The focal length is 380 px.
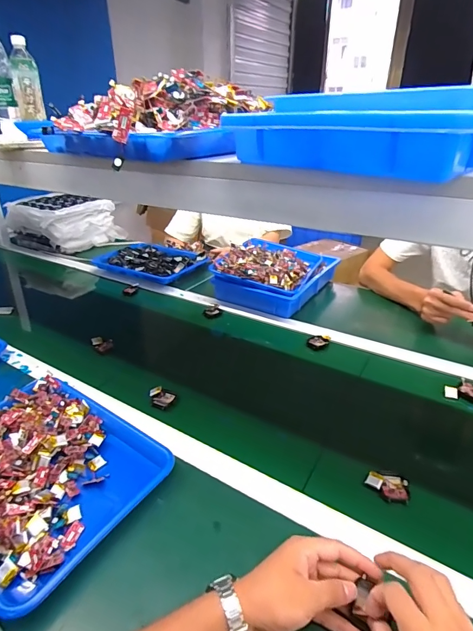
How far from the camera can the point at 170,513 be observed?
49.0 centimetres

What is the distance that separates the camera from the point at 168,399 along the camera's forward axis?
2.207ft

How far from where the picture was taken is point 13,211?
128.2 cm

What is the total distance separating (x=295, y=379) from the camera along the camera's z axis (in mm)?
828

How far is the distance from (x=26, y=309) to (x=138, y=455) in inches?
48.32

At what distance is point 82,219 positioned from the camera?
1273 millimetres

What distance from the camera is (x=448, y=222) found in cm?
31.7

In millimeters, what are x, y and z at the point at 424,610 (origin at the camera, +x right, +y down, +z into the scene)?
(151, 238, 326)

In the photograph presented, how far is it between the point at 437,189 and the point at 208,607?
0.404 metres

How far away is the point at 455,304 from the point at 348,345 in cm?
23.7

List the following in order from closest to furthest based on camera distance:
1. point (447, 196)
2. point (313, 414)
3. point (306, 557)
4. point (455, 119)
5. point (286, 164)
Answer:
point (455, 119) < point (447, 196) < point (286, 164) < point (306, 557) < point (313, 414)

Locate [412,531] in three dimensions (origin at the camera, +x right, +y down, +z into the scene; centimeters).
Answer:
(21.4, 26.3, 49.1)

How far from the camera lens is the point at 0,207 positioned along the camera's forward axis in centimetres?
132.1

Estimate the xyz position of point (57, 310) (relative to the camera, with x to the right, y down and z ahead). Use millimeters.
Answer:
(-703, -24, 1455)

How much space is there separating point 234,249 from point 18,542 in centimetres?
82.1

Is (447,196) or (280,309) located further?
(280,309)

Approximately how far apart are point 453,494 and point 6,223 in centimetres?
163.4

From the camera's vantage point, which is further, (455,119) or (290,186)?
(290,186)

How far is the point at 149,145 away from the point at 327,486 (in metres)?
0.481

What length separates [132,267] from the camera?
3.666 ft

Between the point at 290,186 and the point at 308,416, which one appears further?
the point at 308,416

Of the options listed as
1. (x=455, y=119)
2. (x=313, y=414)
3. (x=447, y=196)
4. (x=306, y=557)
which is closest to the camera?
(x=455, y=119)

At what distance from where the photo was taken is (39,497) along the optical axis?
48.3cm
